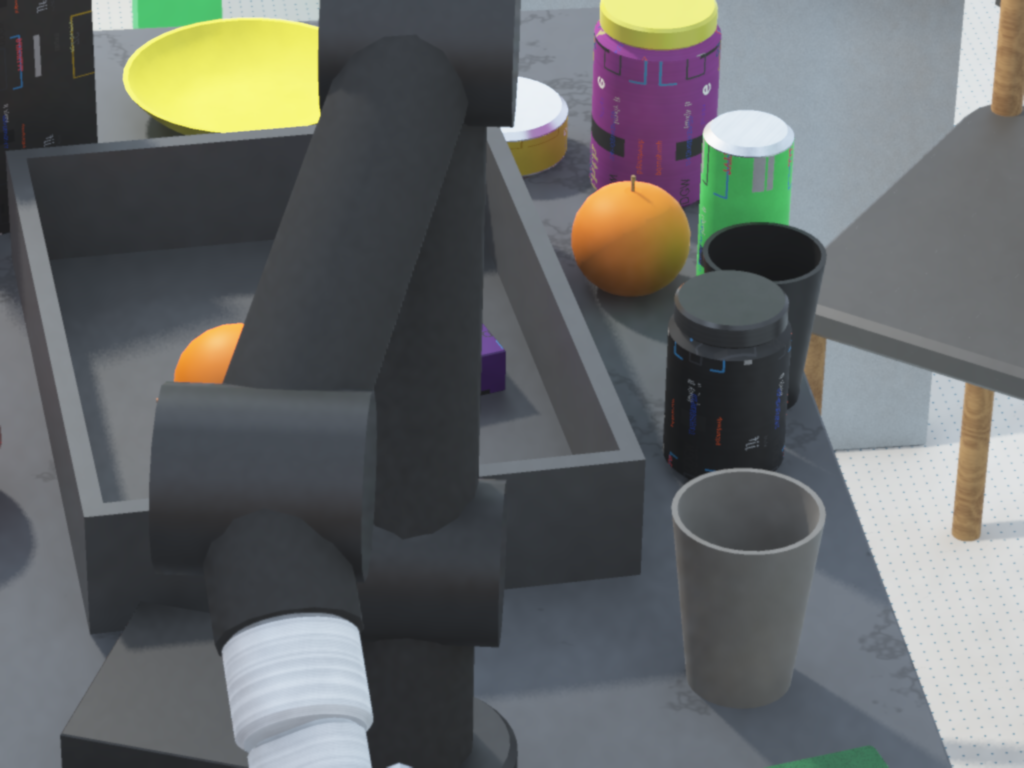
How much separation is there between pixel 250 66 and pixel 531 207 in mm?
360

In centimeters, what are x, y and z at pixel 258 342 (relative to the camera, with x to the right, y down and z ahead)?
(-10.7, -1.7, 165.5)

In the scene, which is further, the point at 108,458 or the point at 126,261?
the point at 126,261

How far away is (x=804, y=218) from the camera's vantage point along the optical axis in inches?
147.07

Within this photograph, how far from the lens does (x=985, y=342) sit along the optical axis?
3185 millimetres

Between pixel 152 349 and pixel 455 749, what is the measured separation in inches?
18.81

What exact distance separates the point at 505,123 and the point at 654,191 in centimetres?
59.4

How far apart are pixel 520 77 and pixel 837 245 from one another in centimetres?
81.2

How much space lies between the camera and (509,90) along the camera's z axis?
5.768ft

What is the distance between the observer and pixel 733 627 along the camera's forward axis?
200.4 centimetres

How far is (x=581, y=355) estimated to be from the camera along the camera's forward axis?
86.10 inches

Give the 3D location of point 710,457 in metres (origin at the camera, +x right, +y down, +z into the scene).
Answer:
(0.111, 0.041, 2.196)

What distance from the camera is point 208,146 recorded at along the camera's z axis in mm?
2388

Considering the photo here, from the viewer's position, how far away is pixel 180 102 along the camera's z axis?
2578 mm

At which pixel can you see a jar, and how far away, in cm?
[654,93], 242.4 cm

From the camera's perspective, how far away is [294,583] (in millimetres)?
1593

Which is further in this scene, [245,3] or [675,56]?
[245,3]

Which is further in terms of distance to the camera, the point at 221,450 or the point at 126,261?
the point at 126,261

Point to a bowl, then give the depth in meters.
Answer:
[228, 76], 2.609 meters
